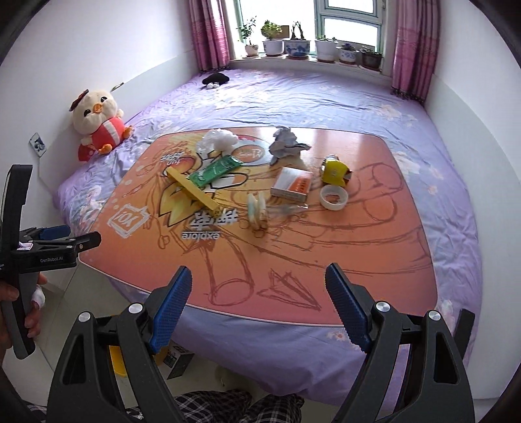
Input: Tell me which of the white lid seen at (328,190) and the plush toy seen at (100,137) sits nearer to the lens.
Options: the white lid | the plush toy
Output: the white lid
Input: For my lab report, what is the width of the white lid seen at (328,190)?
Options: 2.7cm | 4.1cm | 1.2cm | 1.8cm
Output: 4.1cm
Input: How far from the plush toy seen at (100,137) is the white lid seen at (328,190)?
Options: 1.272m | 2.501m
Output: 1.272m
